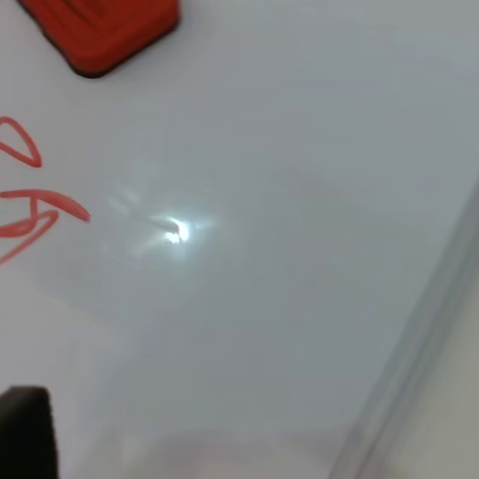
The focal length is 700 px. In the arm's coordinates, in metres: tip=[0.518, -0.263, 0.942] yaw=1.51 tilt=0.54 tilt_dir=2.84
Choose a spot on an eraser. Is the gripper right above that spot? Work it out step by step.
Eraser: at (102, 8)
Spot straight below the gripper: (217, 359)
Gap right in the image ≈ -0.055 m
Gap up in the image ≈ 0.155 m
Image right, in the arm's axes = (cos(yaw), sin(yaw)) = (cos(1.51), sin(1.51)) = (0.061, 0.998)
Image up, in the arm's axes = (-sin(yaw), cos(yaw)) = (-0.998, 0.061)
Move = gap right × image right + gap up × image up = -0.055 × (0.061, 0.998) + 0.155 × (-0.998, 0.061) = (-0.158, -0.045) m
Target = tip + move = (0.518, -0.263) + (-0.158, -0.045) = (0.360, -0.308) m
Length of the move = √((-0.158)² + (-0.045)²) = 0.164 m
Lined up (within 0.02 m)? 0.164 ≥ 0.02, so no
